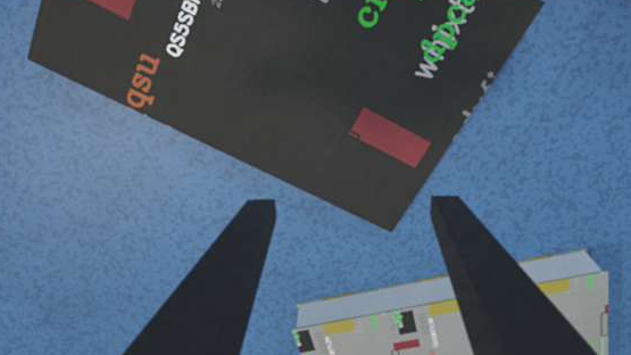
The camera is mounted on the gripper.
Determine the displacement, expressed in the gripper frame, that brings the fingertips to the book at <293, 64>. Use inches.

left 1.1 inches, up 0.7 inches and forward 4.7 inches

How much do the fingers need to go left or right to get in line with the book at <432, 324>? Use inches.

right 2.0 inches

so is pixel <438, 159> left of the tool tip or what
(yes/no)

no

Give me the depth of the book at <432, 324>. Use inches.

10.4 inches

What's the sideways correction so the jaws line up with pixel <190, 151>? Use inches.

left 3.6 inches

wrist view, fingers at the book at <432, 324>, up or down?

down

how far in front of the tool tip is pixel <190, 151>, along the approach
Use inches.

5.0 inches

